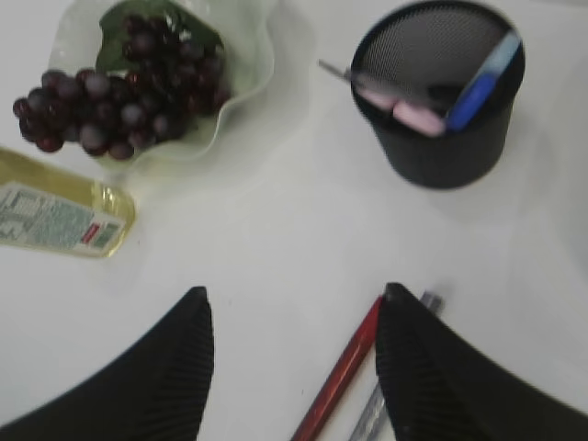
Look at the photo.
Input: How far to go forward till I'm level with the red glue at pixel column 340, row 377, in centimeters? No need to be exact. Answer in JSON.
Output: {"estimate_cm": 11}
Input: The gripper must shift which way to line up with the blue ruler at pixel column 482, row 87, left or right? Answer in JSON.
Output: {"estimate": "right"}
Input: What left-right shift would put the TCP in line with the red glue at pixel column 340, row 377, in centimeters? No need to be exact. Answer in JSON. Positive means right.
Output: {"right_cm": 3}
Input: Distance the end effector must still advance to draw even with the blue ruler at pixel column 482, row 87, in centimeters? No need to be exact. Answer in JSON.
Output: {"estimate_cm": 11}
